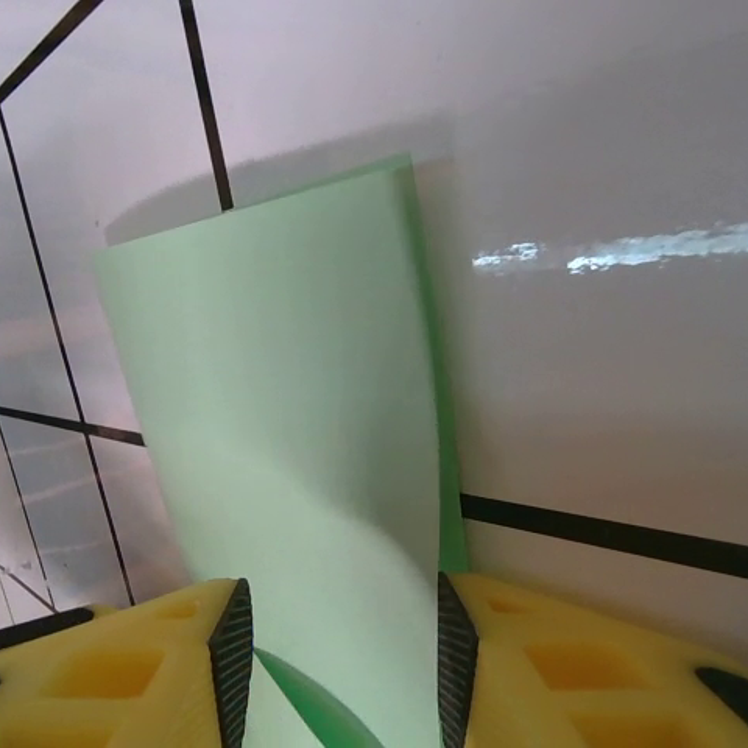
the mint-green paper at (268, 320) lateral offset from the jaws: 1.3 centimeters left
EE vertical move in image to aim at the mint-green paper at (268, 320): Up
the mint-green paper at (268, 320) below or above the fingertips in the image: Above
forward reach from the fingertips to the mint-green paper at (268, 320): 3.8 centimeters
